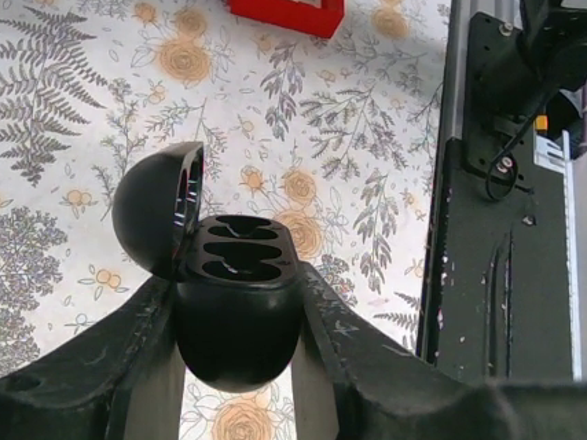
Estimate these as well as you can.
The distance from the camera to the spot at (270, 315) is 4.1 in.
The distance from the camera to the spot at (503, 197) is 21.0 in.
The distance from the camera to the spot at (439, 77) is 22.7 in.
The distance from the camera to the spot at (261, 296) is 4.0 in.
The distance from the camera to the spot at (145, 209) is 4.3 in.
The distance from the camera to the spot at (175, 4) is 19.7 in.
